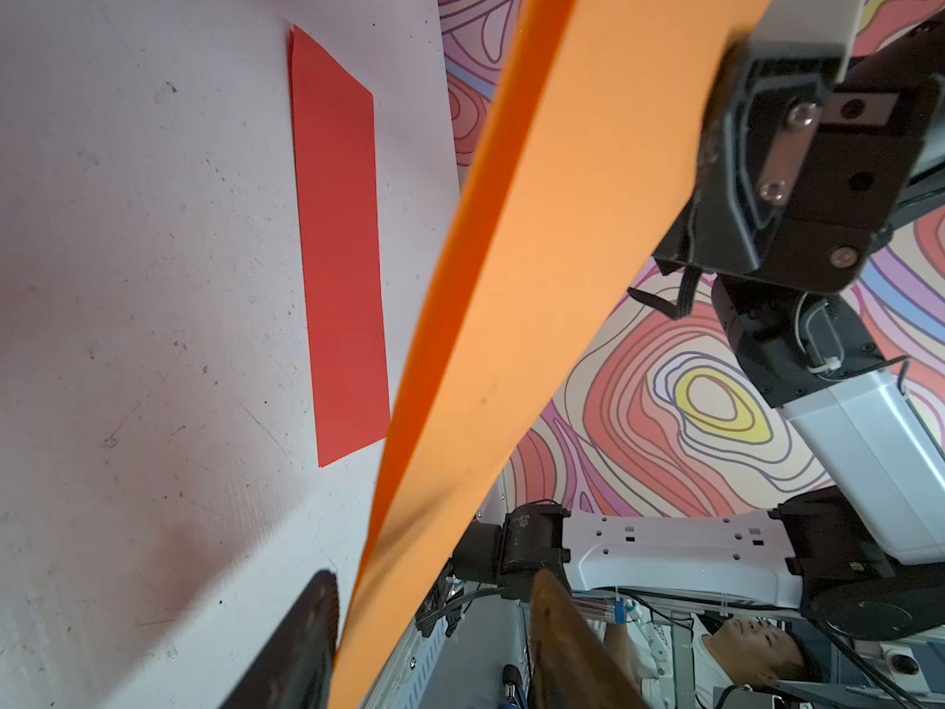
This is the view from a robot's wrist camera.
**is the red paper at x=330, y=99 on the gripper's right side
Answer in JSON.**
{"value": false}

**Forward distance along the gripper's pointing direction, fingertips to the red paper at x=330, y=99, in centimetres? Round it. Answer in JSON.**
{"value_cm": 33}

